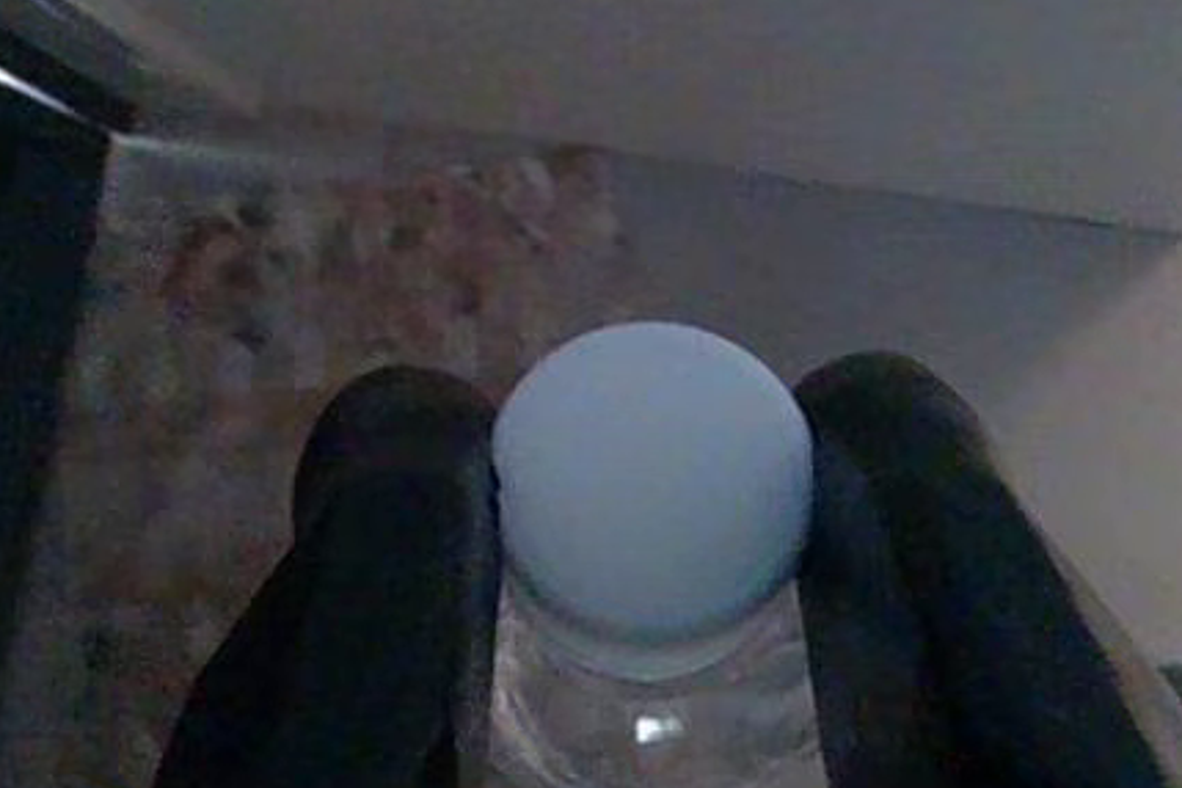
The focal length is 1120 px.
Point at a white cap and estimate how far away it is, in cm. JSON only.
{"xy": [648, 447], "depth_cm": 8.9}
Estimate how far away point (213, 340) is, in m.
0.689
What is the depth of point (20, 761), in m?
0.683
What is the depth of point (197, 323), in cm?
69.1
